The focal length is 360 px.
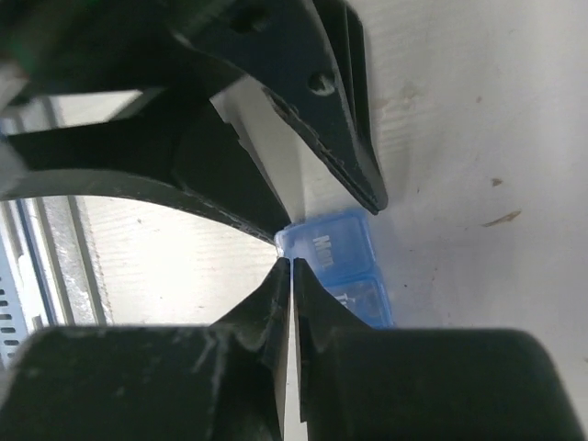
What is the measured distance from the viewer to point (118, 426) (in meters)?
0.029

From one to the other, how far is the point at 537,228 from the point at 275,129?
12.6 centimetres

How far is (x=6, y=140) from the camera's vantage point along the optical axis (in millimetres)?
86

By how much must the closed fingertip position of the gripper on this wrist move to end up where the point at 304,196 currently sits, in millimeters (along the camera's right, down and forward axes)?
(6, -31, 31)

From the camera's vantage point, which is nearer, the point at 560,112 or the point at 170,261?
the point at 560,112

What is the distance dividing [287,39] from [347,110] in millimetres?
43

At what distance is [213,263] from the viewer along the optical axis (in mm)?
204

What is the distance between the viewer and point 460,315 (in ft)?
0.544

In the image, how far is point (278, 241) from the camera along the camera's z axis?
16.0cm

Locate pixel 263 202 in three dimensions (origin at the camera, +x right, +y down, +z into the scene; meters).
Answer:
(-0.015, -0.009, 0.165)

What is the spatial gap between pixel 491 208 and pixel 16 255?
31.0 cm

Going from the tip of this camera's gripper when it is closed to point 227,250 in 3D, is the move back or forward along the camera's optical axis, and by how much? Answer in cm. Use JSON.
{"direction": "forward", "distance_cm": 5.0}

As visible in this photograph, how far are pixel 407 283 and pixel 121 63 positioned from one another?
14.5cm

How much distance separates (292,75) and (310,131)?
2.4 centimetres

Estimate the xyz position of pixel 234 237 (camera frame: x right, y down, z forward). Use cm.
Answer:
(-3.3, 0.8, 19.6)

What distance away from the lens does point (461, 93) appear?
150 millimetres

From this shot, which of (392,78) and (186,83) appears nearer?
(186,83)

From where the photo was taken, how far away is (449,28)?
0.484 feet

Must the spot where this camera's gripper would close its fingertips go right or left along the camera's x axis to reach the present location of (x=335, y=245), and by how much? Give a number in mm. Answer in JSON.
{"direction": "right", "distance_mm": 19}

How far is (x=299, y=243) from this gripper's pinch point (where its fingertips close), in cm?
1.2

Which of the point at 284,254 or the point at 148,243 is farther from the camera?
the point at 148,243

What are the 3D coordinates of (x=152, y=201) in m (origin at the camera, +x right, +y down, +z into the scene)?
(-0.053, -0.008, 0.133)

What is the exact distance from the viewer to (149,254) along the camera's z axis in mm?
217

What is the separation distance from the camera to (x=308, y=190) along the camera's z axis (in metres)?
0.179

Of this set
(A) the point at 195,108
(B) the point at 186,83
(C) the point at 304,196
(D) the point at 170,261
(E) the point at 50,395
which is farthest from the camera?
(D) the point at 170,261

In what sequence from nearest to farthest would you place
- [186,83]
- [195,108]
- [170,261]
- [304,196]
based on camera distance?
[186,83]
[195,108]
[304,196]
[170,261]

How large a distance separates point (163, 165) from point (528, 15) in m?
0.150
